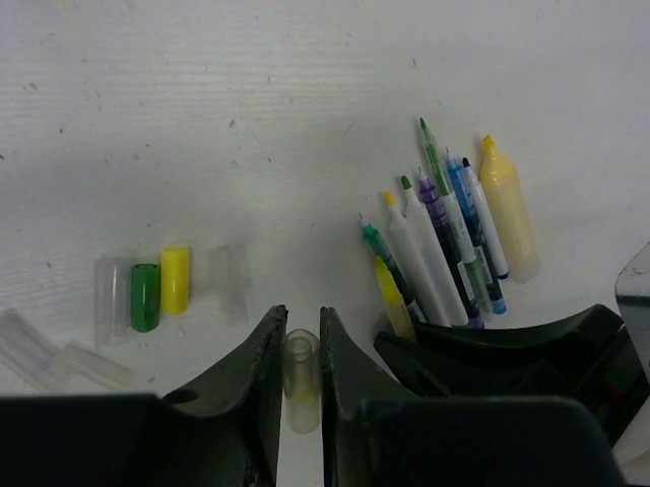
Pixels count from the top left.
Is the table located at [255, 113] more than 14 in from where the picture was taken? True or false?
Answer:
False.
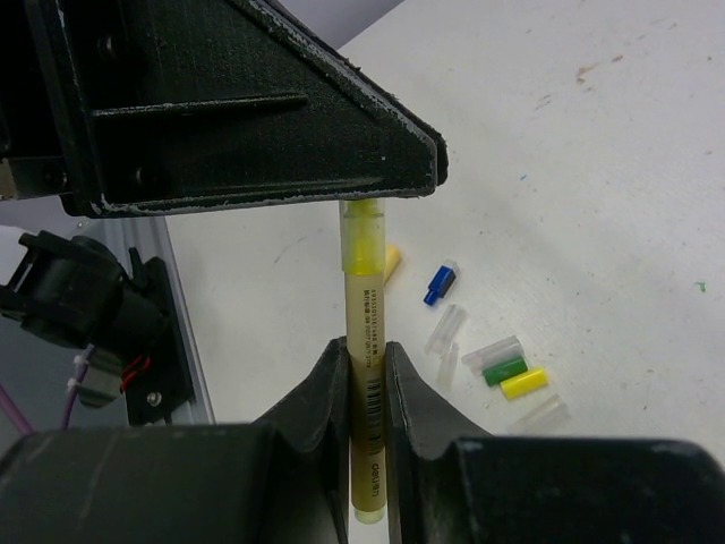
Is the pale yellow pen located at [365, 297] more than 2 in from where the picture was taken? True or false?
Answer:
True.
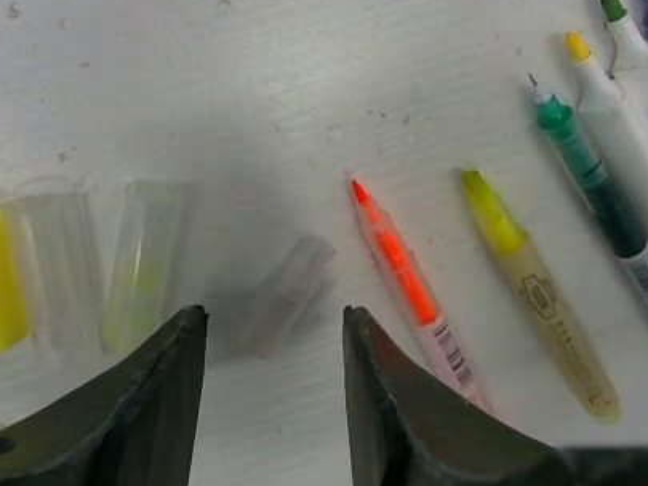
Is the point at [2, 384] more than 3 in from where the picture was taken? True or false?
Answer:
True.
